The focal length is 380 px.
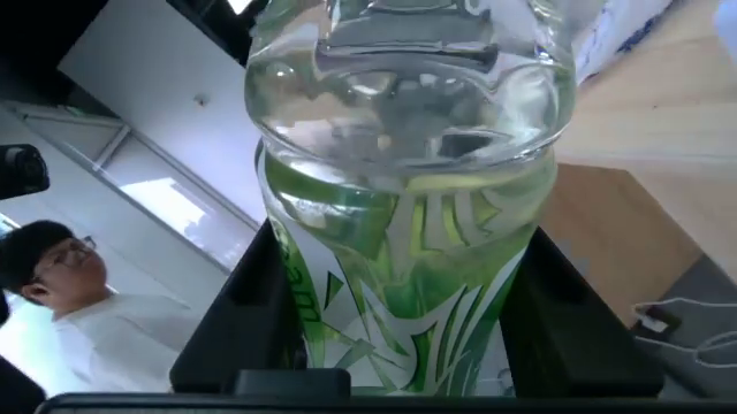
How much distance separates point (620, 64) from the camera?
16.61 inches

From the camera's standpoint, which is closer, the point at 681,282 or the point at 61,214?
the point at 681,282

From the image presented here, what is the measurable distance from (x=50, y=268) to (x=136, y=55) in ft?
6.316

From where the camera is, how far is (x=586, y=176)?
1149mm

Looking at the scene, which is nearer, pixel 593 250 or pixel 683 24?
pixel 683 24

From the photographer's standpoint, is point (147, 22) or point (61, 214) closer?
point (61, 214)

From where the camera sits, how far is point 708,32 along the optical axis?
0.332 m

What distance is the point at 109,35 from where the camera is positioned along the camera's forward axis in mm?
2276

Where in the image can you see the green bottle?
(410, 207)

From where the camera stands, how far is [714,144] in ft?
0.851

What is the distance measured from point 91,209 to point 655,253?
2123mm

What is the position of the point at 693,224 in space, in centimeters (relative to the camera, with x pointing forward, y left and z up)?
(35.5, -31.1, -1.9)

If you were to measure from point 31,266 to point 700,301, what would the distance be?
1796mm

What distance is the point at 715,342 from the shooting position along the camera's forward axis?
106.7 centimetres

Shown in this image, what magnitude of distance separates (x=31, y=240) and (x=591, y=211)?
151.4cm

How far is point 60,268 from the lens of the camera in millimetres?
862

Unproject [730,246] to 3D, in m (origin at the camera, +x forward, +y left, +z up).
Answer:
(0.342, -0.332, -0.038)

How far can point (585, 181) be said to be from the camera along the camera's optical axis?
1.166 metres
